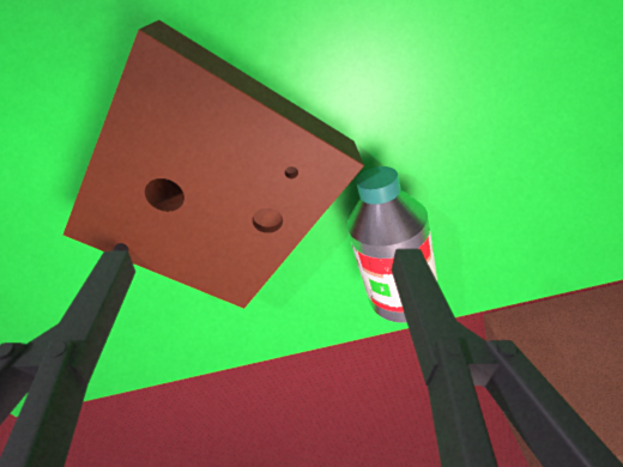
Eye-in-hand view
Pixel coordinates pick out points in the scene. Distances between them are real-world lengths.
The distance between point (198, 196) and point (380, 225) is 13.3 cm.
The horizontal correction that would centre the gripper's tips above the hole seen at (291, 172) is 2.9 cm.
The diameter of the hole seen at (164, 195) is 2.8 cm.
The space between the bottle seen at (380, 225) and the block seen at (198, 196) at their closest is 0.9 cm.
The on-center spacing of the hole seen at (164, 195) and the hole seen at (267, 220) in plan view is 7.7 cm.
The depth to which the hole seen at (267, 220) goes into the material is 0.8 cm.
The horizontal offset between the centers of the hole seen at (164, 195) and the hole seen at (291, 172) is 9.3 cm.
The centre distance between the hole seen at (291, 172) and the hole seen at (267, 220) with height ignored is 4.5 cm.
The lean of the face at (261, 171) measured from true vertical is 90°.
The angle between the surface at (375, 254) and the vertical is 59°.
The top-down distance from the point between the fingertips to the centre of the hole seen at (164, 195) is 8.8 cm.
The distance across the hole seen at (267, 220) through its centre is 2.3 cm.
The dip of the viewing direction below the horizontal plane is 52°.
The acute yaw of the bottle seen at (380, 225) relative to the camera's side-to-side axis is 74°.
